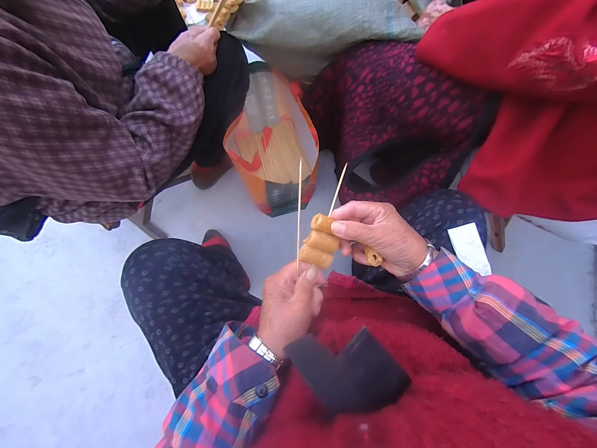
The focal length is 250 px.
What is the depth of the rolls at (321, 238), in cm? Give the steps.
Endpoints: (330, 217), (310, 264)
True size ≈ 6.2 cm
Apparent size = √((330 - 310)² + (264 - 217)²) = 51 px
Depth = focal length · true size / apparent size = 250 · 6.2 / 51 = 30.4 cm
